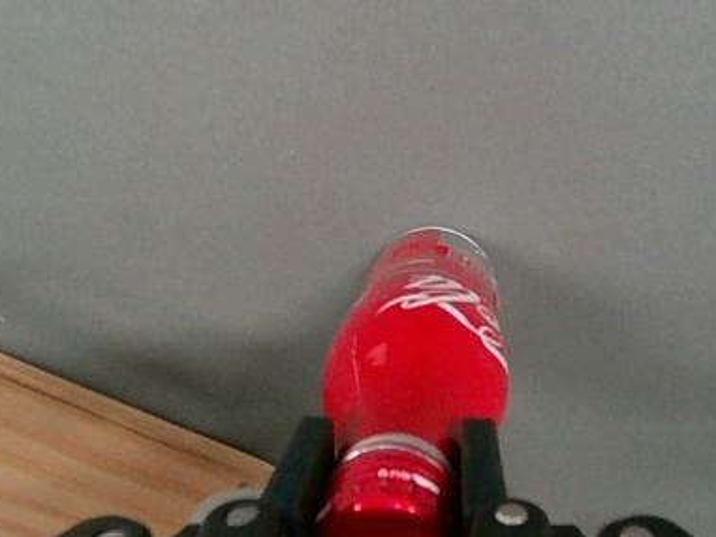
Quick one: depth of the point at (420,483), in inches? Roughly 5.1 in from the viewpoint.
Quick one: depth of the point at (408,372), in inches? Roughly 7.0 in from the viewpoint.
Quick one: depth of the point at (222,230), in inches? Roughly 12.6 in from the viewpoint.
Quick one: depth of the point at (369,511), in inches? Roughly 4.9 in from the viewpoint.
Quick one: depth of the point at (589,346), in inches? Roughly 12.1 in from the viewpoint.
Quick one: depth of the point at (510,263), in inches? Roughly 12.0 in from the viewpoint.
